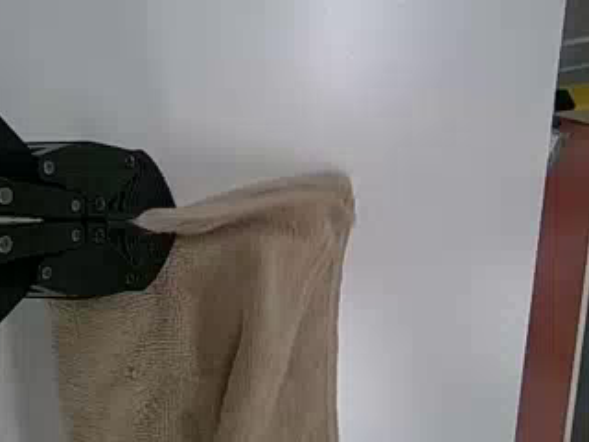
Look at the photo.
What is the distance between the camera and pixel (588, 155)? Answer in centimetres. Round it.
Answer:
Approx. 217 cm.
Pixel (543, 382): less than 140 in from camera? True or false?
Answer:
True.
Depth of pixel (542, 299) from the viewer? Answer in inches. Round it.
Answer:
Approx. 83 in.
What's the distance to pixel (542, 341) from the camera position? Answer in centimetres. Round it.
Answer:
Approx. 216 cm.
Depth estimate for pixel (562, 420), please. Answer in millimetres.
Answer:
Approx. 2417 mm.
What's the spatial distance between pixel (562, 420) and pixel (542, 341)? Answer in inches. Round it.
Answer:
Approx. 27 in.
